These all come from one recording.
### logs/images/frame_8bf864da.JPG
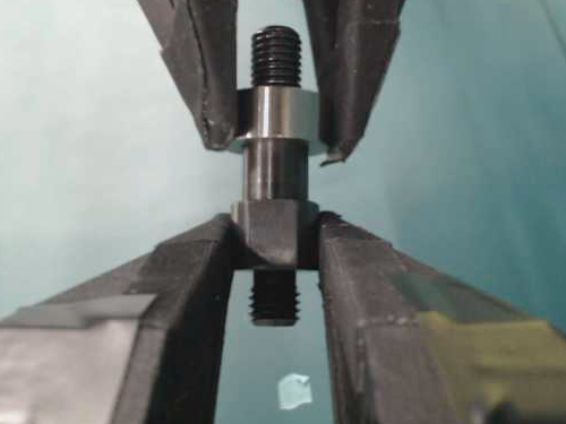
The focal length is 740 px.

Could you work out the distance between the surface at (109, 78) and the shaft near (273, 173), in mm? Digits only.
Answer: 188
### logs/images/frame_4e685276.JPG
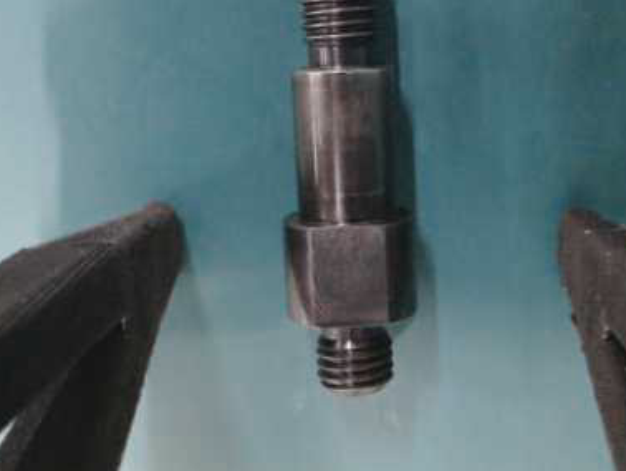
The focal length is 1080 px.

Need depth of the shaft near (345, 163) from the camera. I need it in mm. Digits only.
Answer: 142
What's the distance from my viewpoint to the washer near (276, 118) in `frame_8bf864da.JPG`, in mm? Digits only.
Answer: 159
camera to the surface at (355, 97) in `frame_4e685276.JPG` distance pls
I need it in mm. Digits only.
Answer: 140
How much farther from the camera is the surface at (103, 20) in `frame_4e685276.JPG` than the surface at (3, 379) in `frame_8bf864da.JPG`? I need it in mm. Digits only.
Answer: 79
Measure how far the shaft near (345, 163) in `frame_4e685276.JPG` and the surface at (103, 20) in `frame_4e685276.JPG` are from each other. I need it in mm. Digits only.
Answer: 39
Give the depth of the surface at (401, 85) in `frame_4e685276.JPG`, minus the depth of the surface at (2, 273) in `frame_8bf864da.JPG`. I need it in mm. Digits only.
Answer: -124
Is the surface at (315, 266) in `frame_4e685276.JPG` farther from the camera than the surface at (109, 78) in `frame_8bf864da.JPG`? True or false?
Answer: False
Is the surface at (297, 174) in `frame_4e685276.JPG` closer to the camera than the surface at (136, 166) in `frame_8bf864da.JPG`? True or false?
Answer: True
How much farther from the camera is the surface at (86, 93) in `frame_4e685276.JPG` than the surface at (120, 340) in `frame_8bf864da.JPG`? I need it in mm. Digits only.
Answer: 77
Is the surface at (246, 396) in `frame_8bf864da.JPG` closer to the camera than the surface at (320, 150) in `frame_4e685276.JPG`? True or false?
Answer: False
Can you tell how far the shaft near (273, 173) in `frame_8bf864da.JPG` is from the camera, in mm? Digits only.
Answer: 158
